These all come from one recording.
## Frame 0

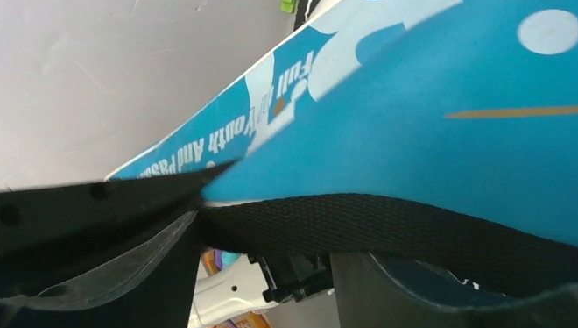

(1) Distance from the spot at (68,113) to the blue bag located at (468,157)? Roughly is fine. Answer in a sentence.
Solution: Between the blue bag located at (468,157) and the spot at (68,113), the distance is 54 cm.
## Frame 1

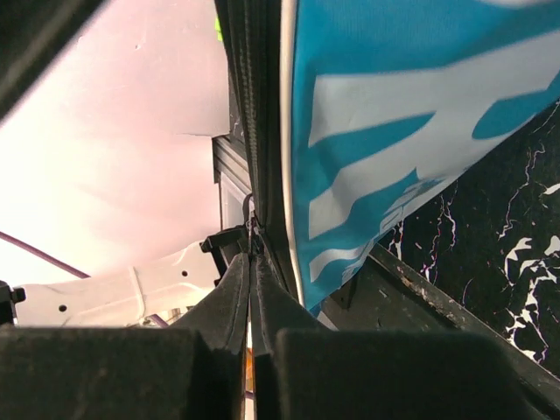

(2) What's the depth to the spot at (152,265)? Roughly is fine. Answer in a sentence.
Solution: As far as I can tell, the spot at (152,265) is 40 cm from the camera.
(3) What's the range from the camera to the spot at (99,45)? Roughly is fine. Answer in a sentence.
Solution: The spot at (99,45) sits 54 cm from the camera.
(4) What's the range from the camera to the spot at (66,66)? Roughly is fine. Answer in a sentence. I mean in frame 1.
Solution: The spot at (66,66) has a depth from the camera of 53 cm.
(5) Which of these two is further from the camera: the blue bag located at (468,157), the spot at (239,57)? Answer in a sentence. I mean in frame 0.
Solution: Measured from the camera, the farther of the blue bag located at (468,157) and the spot at (239,57) is the spot at (239,57).
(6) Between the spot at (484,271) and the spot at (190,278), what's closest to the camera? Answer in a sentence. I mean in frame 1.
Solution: In the comparison between the spot at (484,271) and the spot at (190,278), the closer to the camera is the spot at (484,271).
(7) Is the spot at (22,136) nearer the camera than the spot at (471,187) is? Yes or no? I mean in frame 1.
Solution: no
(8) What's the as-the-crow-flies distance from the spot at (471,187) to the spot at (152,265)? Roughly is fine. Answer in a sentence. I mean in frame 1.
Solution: The distance from the spot at (471,187) to the spot at (152,265) is 31 cm.
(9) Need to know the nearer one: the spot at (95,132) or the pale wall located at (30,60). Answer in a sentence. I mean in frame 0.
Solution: Out of the spot at (95,132) and the pale wall located at (30,60), closest to the camera is the pale wall located at (30,60).
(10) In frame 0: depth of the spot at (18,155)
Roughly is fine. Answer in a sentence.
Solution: The camera's distance to the spot at (18,155) comes out to 51 cm.
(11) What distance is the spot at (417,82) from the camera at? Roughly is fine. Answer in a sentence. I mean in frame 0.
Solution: From where the picture was taken, the spot at (417,82) is about 14 cm away.
